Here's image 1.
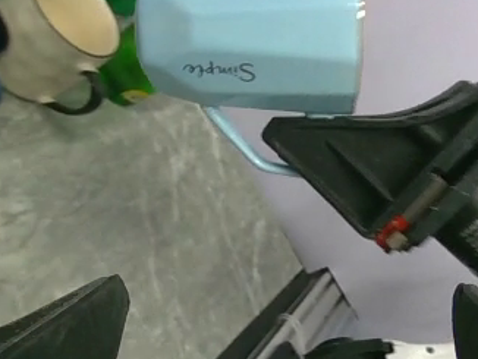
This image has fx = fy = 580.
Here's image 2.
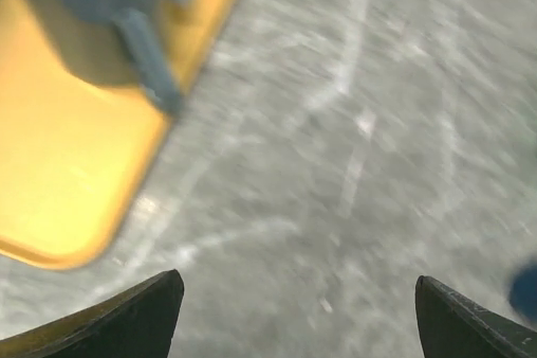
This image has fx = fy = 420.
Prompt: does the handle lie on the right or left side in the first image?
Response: Left.

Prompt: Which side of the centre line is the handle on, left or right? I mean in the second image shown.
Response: Left.

